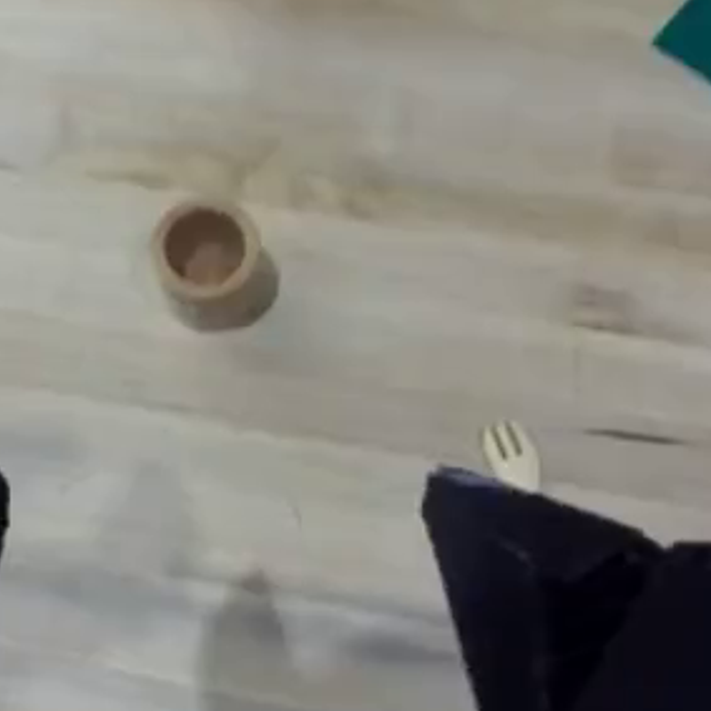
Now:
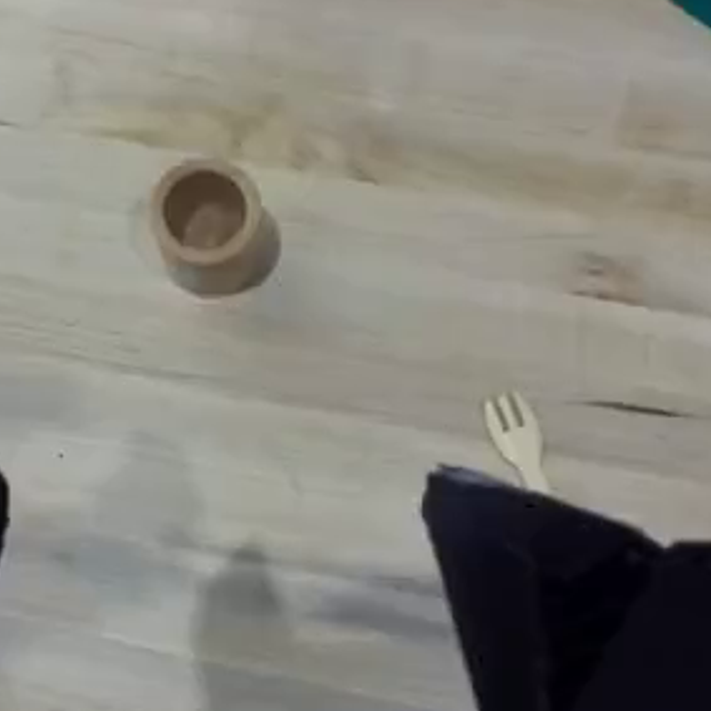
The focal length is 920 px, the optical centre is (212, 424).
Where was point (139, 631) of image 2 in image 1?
[143, 663]
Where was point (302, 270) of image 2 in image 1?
[302, 304]
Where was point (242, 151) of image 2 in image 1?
[242, 192]
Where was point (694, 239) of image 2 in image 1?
[684, 271]
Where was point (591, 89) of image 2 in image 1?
[579, 128]
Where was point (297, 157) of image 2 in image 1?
[296, 197]
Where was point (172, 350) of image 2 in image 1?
[174, 384]
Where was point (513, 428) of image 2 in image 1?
[512, 457]
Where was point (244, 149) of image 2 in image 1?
[245, 189]
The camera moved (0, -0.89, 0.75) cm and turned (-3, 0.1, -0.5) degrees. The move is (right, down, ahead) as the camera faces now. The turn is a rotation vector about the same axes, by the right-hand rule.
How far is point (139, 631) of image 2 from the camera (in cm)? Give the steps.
Same point in image 1: (143, 663)
Lens distortion: small
Corrected for the turn = (143, 663) rotated by (3, -0.1, 0.5) degrees = (140, 612)
Shift in y = 612 - 631 = -19 px
Pixels from centre = 612 - 424 = 188 px
Depth = (focal length * move down - pixels from centre * move ahead) / shift = (920 * (-0.89) - 188 * 0.75) / (-19) = (-818.8 - 141) / (-19) = -959.8 / (-19) = 50.5 cm
